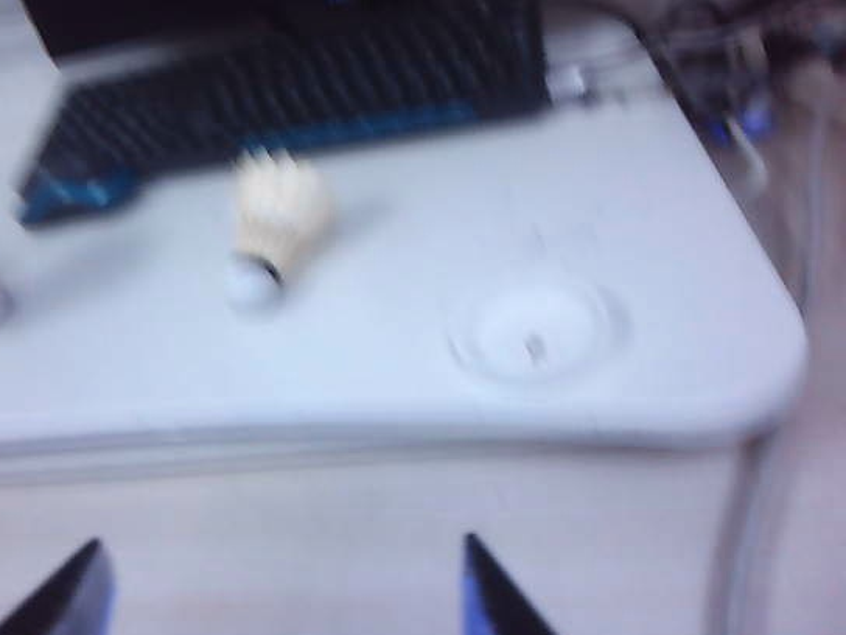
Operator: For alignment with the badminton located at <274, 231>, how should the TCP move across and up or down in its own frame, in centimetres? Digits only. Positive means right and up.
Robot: (-4.4, -10.7)
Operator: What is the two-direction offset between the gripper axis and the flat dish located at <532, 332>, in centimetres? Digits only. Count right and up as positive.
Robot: (8.4, -10.9)
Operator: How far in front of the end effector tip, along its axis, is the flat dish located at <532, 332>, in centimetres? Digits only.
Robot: 19.7
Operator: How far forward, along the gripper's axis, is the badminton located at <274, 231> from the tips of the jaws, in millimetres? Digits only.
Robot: 287
